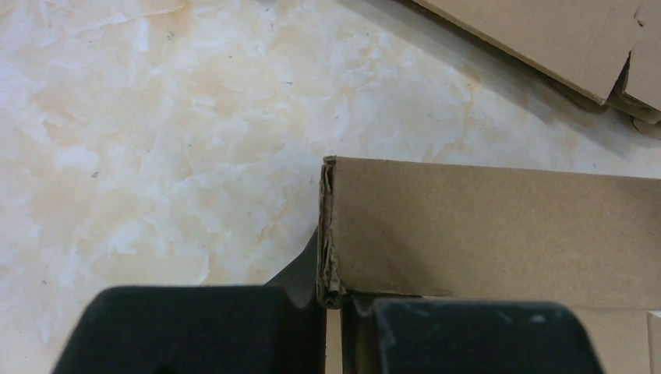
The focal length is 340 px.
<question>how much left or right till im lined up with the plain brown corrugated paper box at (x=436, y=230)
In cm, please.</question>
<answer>2cm right</answer>
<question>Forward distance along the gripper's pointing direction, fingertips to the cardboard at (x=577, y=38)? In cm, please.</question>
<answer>approximately 12cm</answer>
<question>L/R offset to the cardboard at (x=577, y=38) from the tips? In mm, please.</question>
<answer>151mm right</answer>
